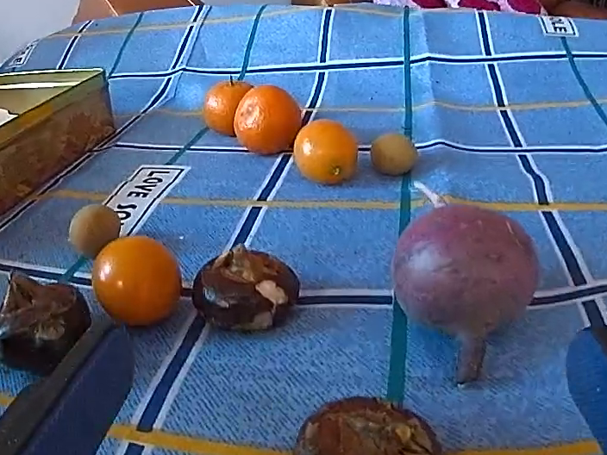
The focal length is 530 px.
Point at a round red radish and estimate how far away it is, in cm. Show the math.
Location: (463, 269)
Endpoints: (415, 322), (528, 237)
Apparent size = sqrt((528 - 415)^2 + (322 - 237)^2) = 141 px
Physical size ≈ 4.8 cm
Distance from the camera = focal length * physical size / apparent size = 530 * 4.8 / 141 = 18.0 cm
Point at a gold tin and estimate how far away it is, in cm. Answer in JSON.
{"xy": [61, 109], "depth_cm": 33.6}
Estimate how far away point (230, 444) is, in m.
0.14
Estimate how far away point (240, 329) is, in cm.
18.9
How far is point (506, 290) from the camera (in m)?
0.16
